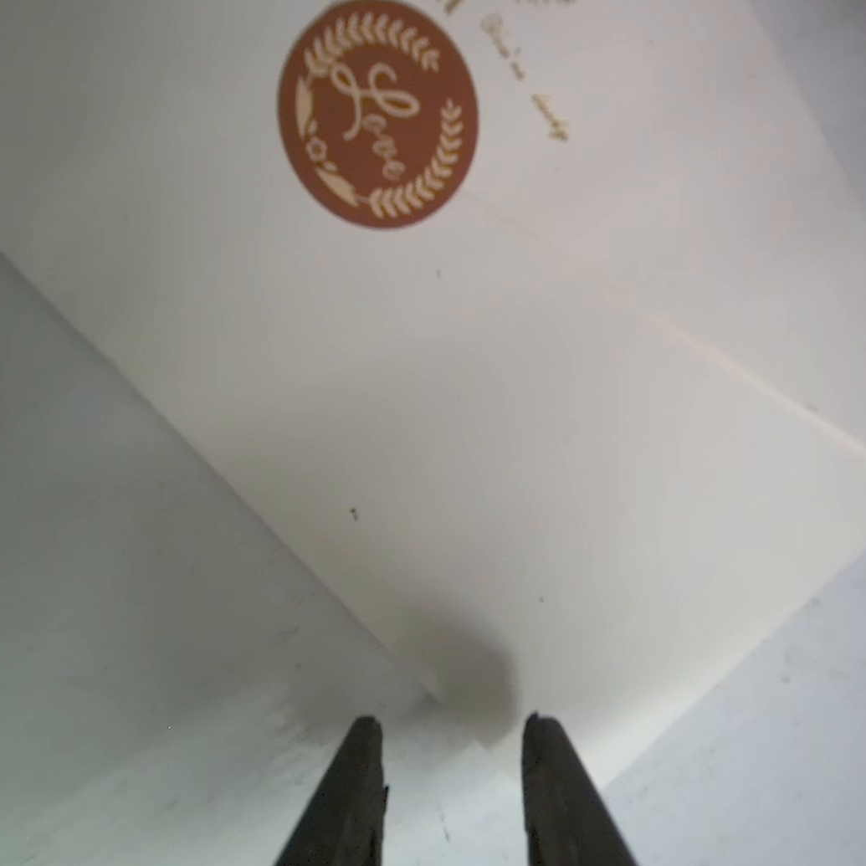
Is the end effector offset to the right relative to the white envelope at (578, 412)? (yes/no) No.
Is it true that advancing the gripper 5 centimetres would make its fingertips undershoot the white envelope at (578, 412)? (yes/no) No.
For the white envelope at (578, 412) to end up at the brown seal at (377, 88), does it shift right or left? Left.
